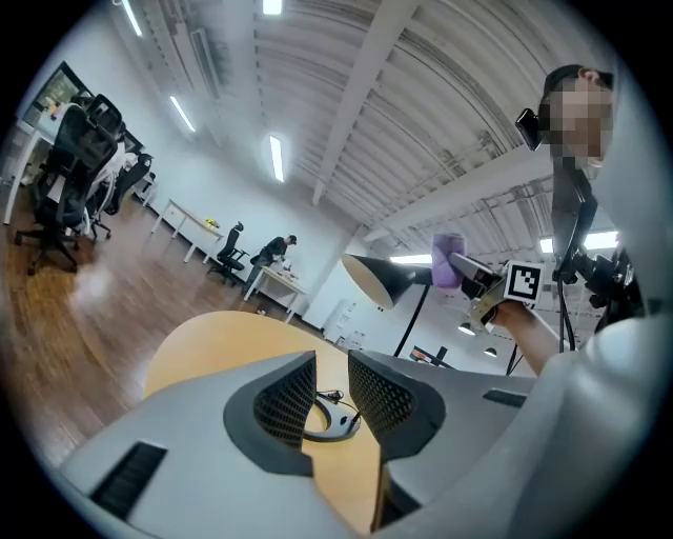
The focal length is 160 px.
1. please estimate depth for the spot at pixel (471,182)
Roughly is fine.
1.3 metres.
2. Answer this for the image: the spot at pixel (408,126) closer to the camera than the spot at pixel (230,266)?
Yes.
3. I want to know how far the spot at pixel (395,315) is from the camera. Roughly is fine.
4.3 metres.
